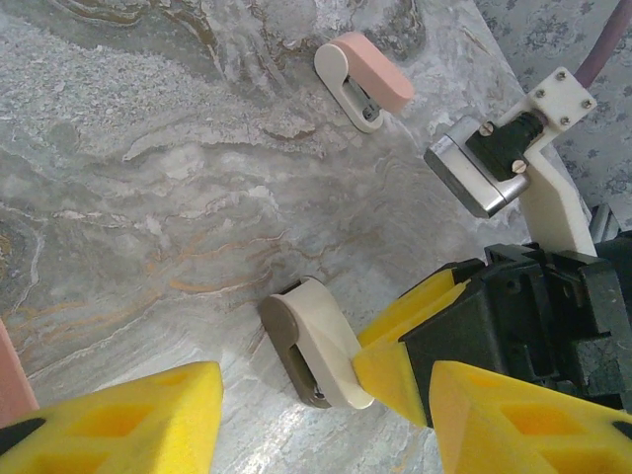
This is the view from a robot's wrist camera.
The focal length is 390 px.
What's the camera depth reading for the stapler located at [363, 84]? Measure in meters. Use a full sentence.
The z-distance from the camera to the stapler located at [363, 84] is 0.254 m.
From the camera, how far is pixel [392, 333]? Measure in meters. Use a full sentence.
The camera is separated from pixel [392, 333] by 0.166 m.
Range to pixel [582, 33]? Measure in meters. Use a full sentence.
By my estimate, pixel [582, 33] is 0.471 m from the camera.
